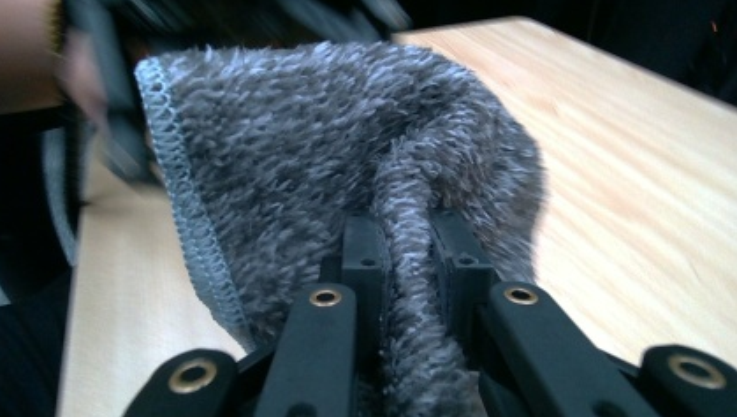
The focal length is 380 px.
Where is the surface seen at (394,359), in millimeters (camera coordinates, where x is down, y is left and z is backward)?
(31, -5, -78)

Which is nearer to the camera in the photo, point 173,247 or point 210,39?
point 210,39

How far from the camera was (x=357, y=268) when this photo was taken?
0.07m

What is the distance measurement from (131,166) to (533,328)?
10.9cm

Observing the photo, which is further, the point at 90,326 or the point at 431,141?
the point at 90,326

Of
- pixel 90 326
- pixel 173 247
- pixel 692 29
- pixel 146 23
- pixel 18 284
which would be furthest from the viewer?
pixel 692 29

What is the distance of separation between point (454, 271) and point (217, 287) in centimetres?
5.1

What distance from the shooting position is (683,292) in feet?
0.76

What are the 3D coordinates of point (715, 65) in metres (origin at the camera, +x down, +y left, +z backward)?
(-0.477, -1.158, -1.274)

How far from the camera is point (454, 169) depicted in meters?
0.09

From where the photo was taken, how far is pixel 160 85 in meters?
0.07

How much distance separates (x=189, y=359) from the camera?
5.9cm

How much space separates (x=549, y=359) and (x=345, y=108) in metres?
0.06

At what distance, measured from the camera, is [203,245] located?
0.269 ft

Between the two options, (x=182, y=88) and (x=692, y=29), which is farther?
(x=692, y=29)

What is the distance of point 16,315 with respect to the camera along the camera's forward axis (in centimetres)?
26.9

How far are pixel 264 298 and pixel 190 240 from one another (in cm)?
2.1

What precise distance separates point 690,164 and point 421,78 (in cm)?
35.6

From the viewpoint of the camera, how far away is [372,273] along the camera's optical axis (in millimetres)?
74

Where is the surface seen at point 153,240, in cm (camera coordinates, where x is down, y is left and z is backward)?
(2.1, 13.9, -24.7)

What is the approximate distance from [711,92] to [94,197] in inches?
68.75

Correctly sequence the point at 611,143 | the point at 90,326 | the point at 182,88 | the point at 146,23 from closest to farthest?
the point at 182,88 < the point at 146,23 < the point at 90,326 < the point at 611,143

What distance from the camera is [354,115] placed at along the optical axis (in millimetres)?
85
